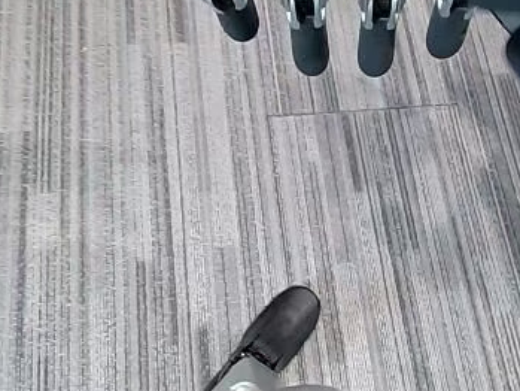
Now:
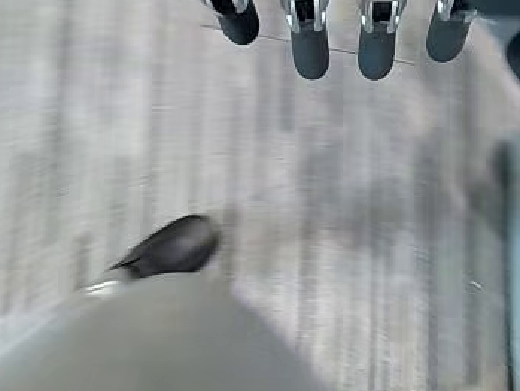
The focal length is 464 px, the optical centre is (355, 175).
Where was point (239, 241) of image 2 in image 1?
[339, 303]
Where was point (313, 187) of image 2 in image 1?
[396, 237]
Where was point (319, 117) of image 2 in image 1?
[385, 171]
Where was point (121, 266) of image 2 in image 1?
[241, 350]
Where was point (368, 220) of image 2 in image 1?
[455, 257]
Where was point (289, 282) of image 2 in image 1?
[396, 334]
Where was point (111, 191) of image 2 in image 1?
[219, 281]
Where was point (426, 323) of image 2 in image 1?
out of view
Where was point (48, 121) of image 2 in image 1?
[155, 230]
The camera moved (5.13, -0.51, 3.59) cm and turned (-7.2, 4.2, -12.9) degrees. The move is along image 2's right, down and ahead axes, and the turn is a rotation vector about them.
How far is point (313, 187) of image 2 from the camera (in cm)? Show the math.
Match in image 1: (396, 237)
Lens distortion: small
With the camera's turn undone = (396, 237) rotated by (7.2, -4.2, 12.9) degrees = (354, 182)
Disparity in x = 354 − 313 = 41 px
Pixels from centre = 354 − 355 = -1 px
Depth = (focal length × move right − pixels from centre × move ahead) ÷ disparity = (464 × 5.13 − (-1) × 3.59) ÷ 41 = (2380.32 − (-3.59)) ÷ 41 = 2383.91 ÷ 41 = 58.1 cm
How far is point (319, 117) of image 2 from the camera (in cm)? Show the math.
Match in image 1: (385, 171)
Lens distortion: small
With the camera's turn undone = (385, 171) rotated by (7.2, -4.2, 12.9) degrees = (358, 116)
Disparity in x = 358 − 319 = 39 px
Pixels from centre = 358 − 355 = 3 px
Depth = (focal length × move right − pixels from centre × move ahead) ÷ disparity = (464 × 5.13 − 3 × 3.59) ÷ 39 = (2380.32 − 10.77) ÷ 39 = 2369.55 ÷ 39 = 60.8 cm
